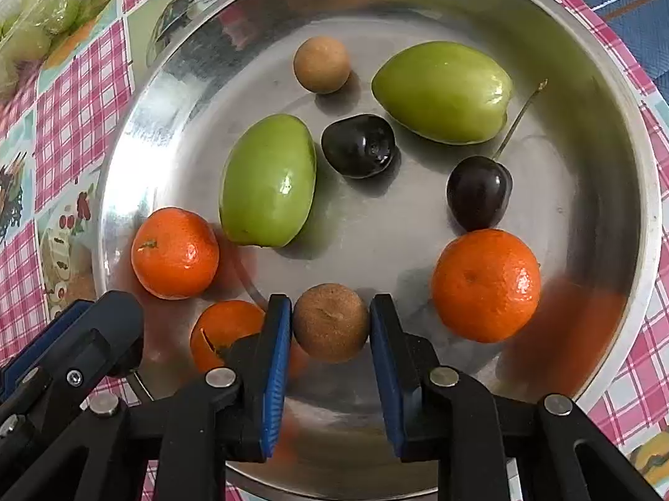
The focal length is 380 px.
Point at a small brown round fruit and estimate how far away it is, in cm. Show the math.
Location: (329, 312)
Endpoints: (331, 283), (331, 362)
Apparent size = 362 - 283 = 79 px
Actual size ≈ 2.6 cm
Distance from the camera = focal length × actual size / apparent size = 380 × 2.6 / 79 = 12.5 cm
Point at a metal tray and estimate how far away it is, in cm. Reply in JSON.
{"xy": [585, 200], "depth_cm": 11.7}
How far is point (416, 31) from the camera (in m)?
0.16
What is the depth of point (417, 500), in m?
0.09
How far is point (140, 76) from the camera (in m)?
0.23
